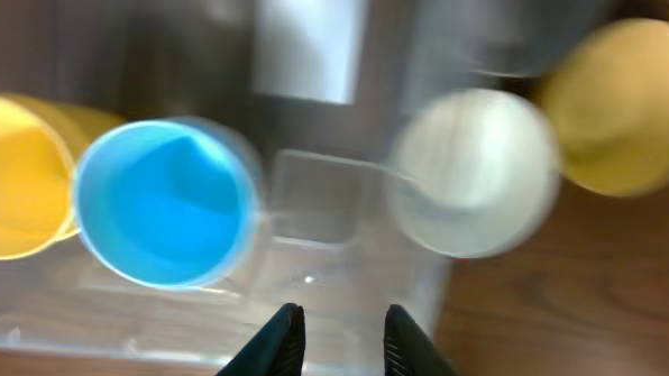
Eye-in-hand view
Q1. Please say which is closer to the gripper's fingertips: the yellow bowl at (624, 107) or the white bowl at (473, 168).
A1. the white bowl

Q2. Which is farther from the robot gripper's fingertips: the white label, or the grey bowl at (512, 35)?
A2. the grey bowl

